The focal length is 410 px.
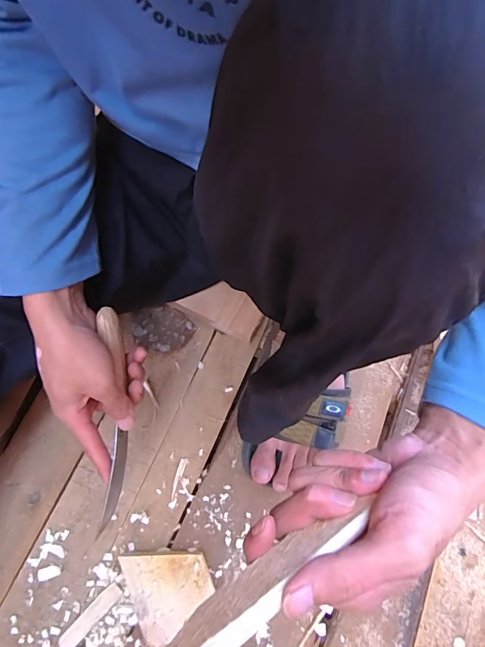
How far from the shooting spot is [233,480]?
0.520 m

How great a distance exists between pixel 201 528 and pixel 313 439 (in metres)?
0.175

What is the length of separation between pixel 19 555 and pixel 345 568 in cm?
46.7

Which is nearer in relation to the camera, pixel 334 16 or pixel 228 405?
pixel 334 16

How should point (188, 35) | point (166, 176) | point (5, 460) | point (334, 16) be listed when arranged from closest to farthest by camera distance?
point (334, 16)
point (188, 35)
point (166, 176)
point (5, 460)

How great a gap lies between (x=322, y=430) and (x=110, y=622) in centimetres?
32.6

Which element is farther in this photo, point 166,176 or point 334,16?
point 166,176

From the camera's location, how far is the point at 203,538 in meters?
0.498

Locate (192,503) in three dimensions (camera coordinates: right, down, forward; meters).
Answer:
(-0.062, 0.224, 0.515)

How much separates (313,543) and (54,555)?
16.19 inches

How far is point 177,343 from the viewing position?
56.6 centimetres

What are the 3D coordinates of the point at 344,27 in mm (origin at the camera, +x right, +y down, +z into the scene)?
(27, -78, 110)

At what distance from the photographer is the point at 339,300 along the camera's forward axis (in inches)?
6.07

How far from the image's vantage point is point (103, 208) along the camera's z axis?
0.420 meters

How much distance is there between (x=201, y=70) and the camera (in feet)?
0.853

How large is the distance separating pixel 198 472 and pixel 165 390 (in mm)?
114

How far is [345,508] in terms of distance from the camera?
8.91 inches

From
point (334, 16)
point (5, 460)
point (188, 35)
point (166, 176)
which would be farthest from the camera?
point (5, 460)

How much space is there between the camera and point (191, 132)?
33.2 cm

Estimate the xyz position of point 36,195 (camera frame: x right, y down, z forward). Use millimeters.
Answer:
(-166, -104, 336)

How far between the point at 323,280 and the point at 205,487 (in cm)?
44.0

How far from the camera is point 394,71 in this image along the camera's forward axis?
0.355 feet

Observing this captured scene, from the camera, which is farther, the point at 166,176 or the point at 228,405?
the point at 228,405
